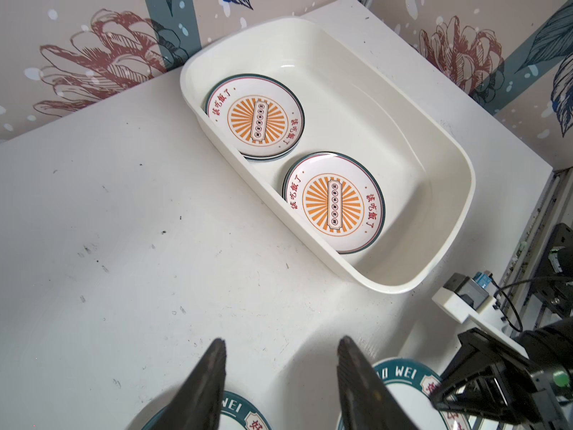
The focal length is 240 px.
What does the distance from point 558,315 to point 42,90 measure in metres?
0.94

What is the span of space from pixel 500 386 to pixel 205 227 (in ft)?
1.32

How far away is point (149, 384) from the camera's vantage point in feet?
0.96

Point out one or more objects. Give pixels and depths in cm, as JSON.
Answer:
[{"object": "white plastic bin", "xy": [460, 186], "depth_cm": 41.3}]

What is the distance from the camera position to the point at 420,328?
0.39 meters

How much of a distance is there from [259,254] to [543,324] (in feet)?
1.70

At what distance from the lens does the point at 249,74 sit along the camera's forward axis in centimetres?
46.2

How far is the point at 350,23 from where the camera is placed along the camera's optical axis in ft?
2.15

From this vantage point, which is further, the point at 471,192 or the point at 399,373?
the point at 471,192

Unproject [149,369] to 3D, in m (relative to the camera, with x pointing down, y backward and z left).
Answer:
(0.177, -0.297, 0.168)

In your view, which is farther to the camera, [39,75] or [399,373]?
[39,75]

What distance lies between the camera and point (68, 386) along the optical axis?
27.5 centimetres

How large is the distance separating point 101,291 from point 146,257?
64 millimetres

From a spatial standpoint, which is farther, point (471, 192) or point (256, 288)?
point (471, 192)

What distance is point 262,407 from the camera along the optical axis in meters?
0.31

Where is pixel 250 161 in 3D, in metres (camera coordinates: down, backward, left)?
(-0.086, -0.406, 0.061)

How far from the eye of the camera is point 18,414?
258 millimetres

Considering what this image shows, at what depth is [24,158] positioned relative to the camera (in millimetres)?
350
